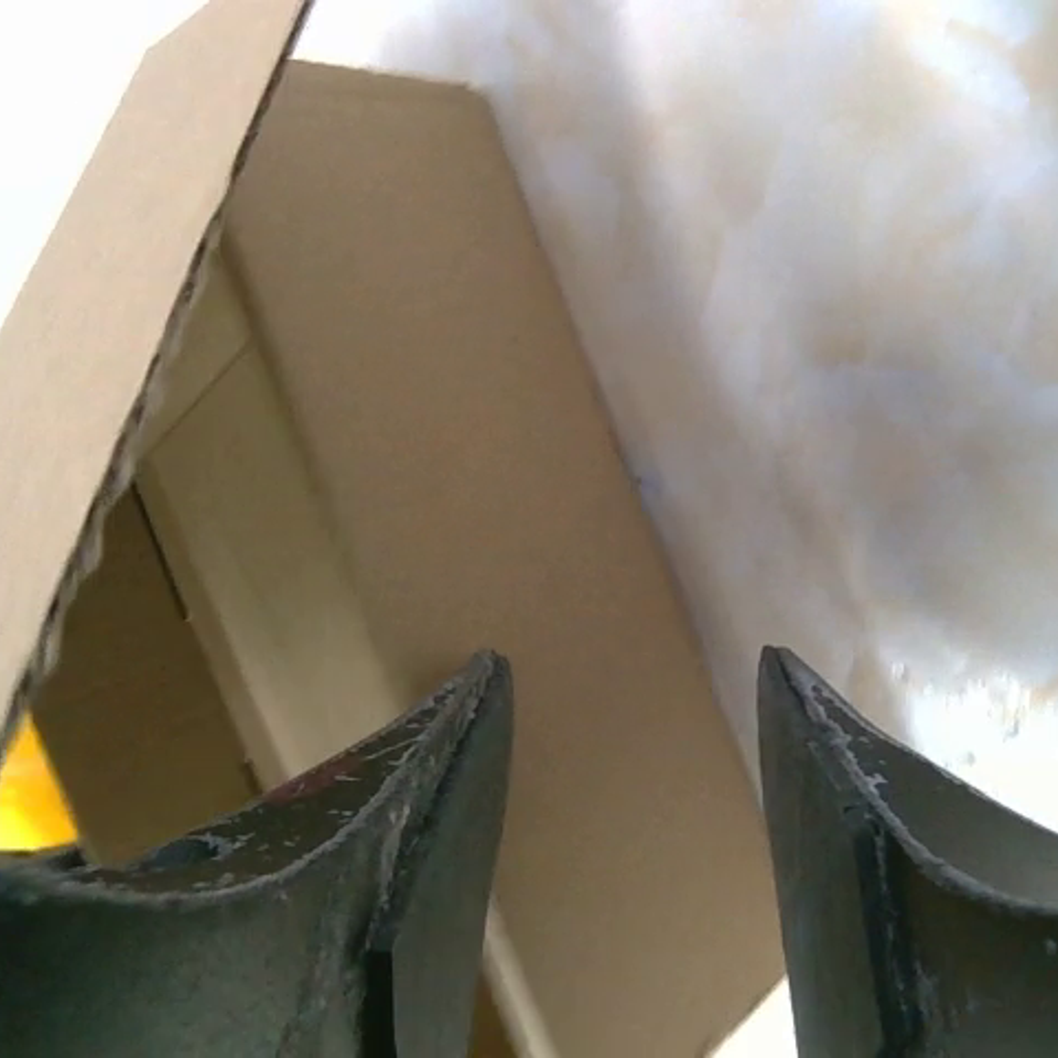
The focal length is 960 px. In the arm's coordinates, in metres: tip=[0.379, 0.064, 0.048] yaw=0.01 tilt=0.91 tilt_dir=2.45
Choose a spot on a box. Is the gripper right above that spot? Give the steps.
Box: at (358, 508)
Where the gripper would land: (765, 606)
Offset right in the image ≈ -0.035 m
Offset up in the image ≈ 0.023 m
Image right, in the arm's axes = (cos(yaw), sin(yaw)) = (cos(0.01), sin(0.01)) = (1.000, 0.010)
Image up, in the arm's axes = (-sin(yaw), cos(yaw)) = (-0.010, 1.000)
Move = offset right × image right + offset up × image up = -0.035 × (1.000, 0.010) + 0.023 × (-0.010, 1.000) = (-0.035, 0.023) m
Goal = tip + move = (0.379, 0.064) + (-0.035, 0.023) = (0.344, 0.087) m
Distance to move = √((-0.035)² + 0.023²) = 0.042 m
Lined up (within 0.02 m)? 0.042 ≥ 0.02, so no
